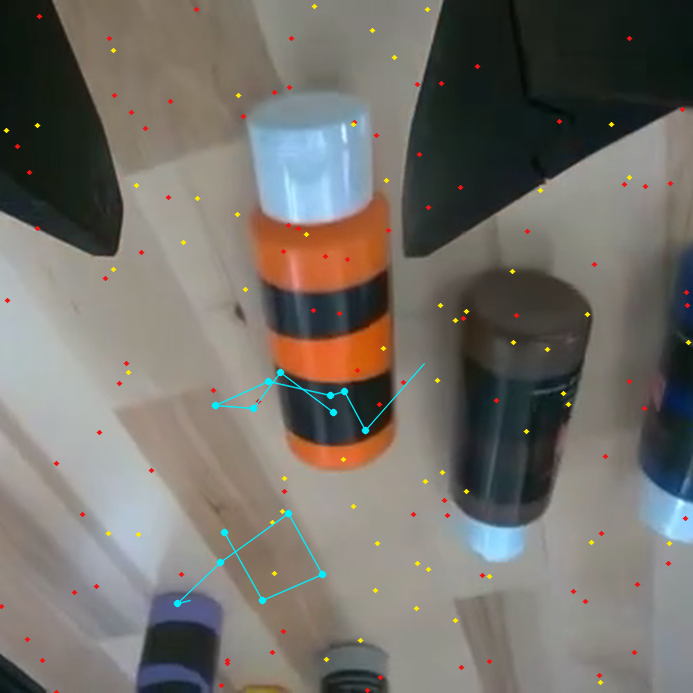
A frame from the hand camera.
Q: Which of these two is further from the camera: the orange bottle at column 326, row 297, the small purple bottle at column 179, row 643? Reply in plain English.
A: It would be the small purple bottle.
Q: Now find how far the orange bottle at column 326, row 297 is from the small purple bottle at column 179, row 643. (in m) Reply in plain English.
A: They're about 0.187 meters apart.
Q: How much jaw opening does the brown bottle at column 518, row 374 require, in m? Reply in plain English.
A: My estimate is 0.029 meters.
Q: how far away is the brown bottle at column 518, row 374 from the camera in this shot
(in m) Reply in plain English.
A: About 0.158 meters from the camera.
